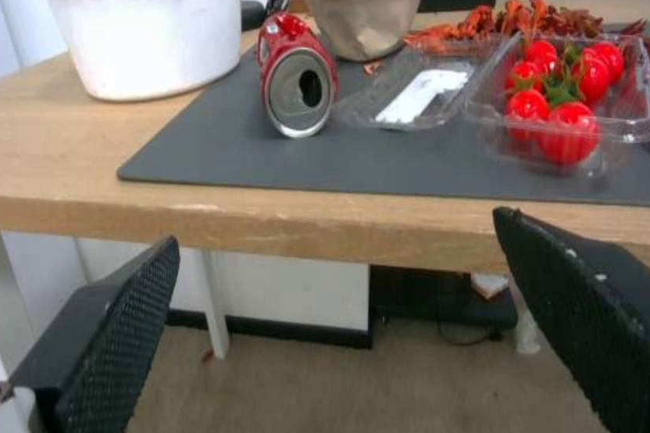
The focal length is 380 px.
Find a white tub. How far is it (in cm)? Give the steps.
Position in the image: (158, 36)
Edges: (69, 46), (240, 19)
Span in pixels = sqrt((240 - 69)**2 + (46 - 19)**2) = 173 px
Physical span ~ 18.5 cm
Distance from the camera = focal length * physical span / span in pixels = 380 * 18.5 / 173 = 40.6 cm
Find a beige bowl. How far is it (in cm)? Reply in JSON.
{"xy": [363, 7], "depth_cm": 40.4}
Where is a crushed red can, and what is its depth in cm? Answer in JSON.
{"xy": [298, 69], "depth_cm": 28.5}
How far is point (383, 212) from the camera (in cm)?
22.0
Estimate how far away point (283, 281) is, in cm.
115.1
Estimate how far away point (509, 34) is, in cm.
40.2
